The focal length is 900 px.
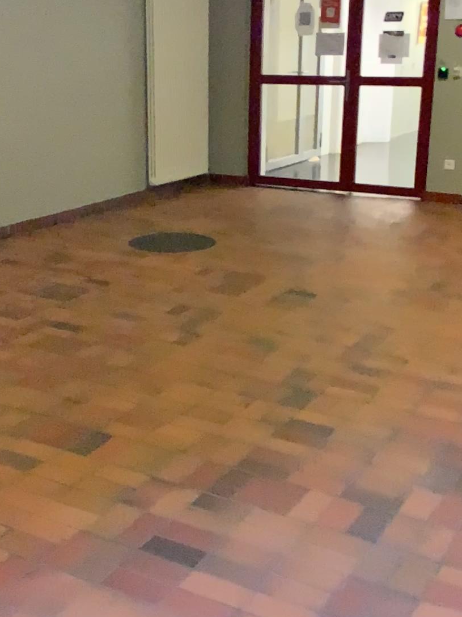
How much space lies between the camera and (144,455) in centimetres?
336

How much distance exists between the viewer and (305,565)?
2696 mm

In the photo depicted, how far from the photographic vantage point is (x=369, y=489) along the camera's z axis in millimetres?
3155

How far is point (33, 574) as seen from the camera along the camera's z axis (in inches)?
103

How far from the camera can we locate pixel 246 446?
3.46 m

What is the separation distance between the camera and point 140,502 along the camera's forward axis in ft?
9.93

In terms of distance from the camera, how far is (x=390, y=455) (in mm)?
3409

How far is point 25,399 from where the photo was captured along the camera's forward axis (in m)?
3.82

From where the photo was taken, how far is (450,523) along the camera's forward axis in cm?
294
